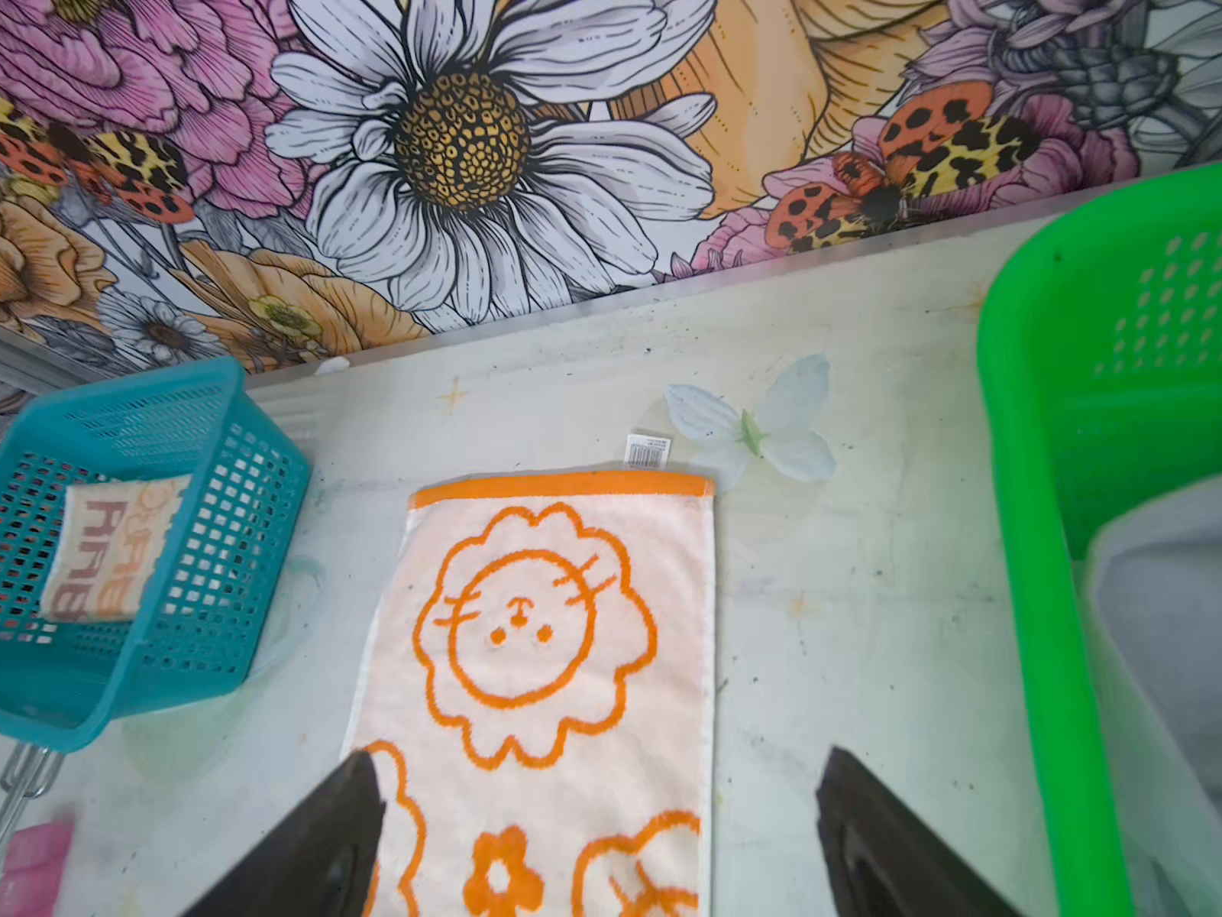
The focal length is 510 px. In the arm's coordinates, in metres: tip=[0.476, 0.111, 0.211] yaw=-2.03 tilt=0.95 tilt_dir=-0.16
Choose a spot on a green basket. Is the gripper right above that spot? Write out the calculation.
Green basket: at (1029, 397)
Going straight down, the gripper lands at: (742, 745)
Error right in the picture ≈ 0.127 m
Error up in the picture ≈ 0.109 m
Picture right, in the arm's axes = (cos(yaw), sin(yaw)) = (cos(-2.03), sin(-2.03)) = (-0.443, -0.896)
Picture up, in the arm's axes = (-sin(yaw), cos(yaw)) = (0.896, -0.443)
Move = error right * picture right + error up * picture up = 0.127 * (-0.443, -0.896) + 0.109 * (0.896, -0.443) = (0.041, -0.162) m
New position = tip + move = (0.476, 0.111) + (0.041, -0.162) = (0.517, -0.051) m
Length of the move = sqrt(0.041^2 + (-0.162)^2) = 0.167 m
Lined up (within 0.02 m)? 0.167 >= 0.02, so no
